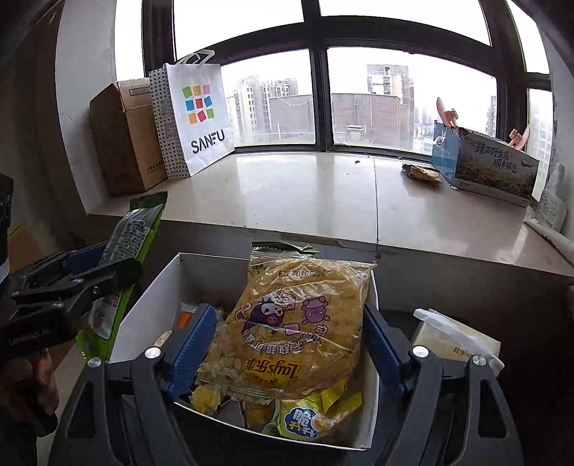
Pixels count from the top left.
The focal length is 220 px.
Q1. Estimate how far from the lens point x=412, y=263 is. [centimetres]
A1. 27.8 cm

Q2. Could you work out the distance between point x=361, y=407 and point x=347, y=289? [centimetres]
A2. 14.4 cm

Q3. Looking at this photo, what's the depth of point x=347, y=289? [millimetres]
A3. 109 mm

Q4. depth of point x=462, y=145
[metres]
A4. 0.387 m

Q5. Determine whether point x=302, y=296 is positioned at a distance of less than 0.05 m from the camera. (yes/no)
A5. No

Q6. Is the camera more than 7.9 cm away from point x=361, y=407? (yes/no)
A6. Yes

